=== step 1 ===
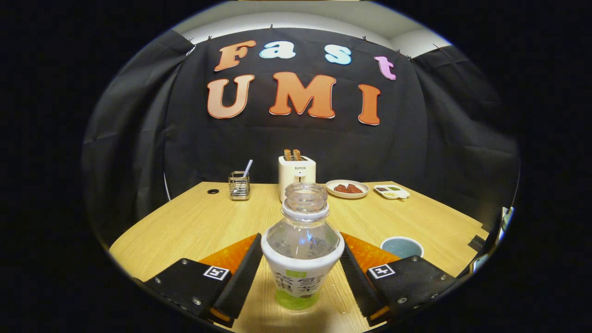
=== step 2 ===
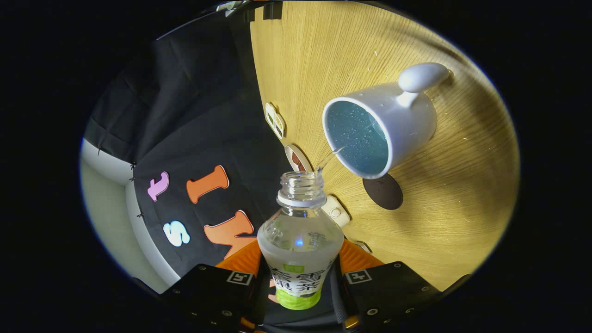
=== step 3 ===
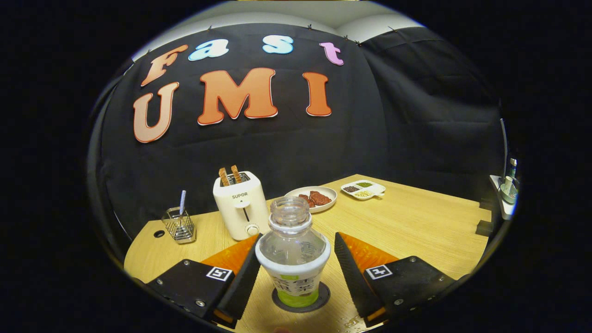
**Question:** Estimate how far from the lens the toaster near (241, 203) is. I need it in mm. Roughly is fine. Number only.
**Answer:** 290

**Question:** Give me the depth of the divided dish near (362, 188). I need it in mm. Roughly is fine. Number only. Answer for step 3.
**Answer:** 548

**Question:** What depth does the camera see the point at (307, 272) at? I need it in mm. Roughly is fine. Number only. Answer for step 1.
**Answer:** 89

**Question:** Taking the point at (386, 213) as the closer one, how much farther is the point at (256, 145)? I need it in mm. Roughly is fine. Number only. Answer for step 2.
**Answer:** 541

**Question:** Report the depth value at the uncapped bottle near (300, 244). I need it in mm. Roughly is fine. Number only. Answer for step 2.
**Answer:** 84

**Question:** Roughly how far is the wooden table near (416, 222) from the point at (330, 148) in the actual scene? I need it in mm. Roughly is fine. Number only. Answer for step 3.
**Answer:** 580

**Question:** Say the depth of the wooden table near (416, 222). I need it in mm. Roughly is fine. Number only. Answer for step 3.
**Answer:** 303

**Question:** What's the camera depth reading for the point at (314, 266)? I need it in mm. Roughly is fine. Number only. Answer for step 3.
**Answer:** 92

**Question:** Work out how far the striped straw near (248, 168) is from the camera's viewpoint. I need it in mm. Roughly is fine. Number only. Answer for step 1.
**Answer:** 545

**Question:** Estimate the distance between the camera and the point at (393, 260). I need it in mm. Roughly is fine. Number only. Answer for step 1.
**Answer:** 78

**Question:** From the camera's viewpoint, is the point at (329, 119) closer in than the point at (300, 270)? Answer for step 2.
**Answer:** no

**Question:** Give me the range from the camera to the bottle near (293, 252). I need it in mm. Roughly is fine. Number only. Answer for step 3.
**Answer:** 97

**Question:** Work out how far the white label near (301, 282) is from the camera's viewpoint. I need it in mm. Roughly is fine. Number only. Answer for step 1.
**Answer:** 98

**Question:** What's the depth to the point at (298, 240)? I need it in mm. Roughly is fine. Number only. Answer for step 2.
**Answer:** 86

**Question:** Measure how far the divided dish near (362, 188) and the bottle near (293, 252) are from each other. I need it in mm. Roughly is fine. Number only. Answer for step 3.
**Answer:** 514

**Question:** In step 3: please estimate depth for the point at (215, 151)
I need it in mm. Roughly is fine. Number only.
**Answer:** 527

